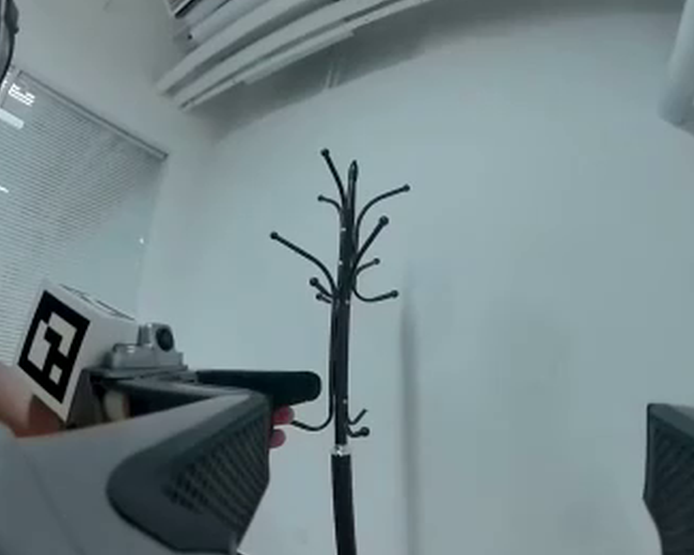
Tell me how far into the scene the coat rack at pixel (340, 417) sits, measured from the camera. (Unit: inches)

~30.9in

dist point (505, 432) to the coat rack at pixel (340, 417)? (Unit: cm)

~54.2cm

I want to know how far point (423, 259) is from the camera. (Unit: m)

~1.188m

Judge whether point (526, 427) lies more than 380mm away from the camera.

yes

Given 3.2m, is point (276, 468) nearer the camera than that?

yes

